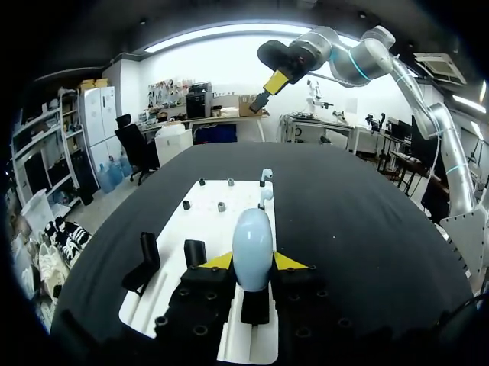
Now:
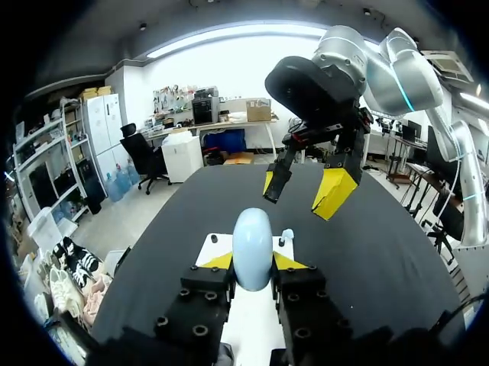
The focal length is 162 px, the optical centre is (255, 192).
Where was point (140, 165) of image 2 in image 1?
[133, 157]
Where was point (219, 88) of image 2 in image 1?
[213, 83]
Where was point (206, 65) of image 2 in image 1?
[202, 61]
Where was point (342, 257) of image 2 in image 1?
[320, 200]
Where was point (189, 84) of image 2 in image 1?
[185, 79]
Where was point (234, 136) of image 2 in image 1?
[225, 131]
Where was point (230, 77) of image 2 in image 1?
[224, 73]
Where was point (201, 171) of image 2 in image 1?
[193, 147]
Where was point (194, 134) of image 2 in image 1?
[187, 127]
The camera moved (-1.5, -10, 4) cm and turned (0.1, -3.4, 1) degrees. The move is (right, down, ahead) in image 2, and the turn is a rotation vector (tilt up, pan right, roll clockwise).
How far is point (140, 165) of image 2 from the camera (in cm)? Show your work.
In image 1: (133, 157)
Lens distortion: too large to triangulate
Depth ≈ 191.8 cm
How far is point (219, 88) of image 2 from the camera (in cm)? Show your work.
In image 1: (213, 83)
Lens distortion: too large to triangulate
Depth ≈ 250.3 cm
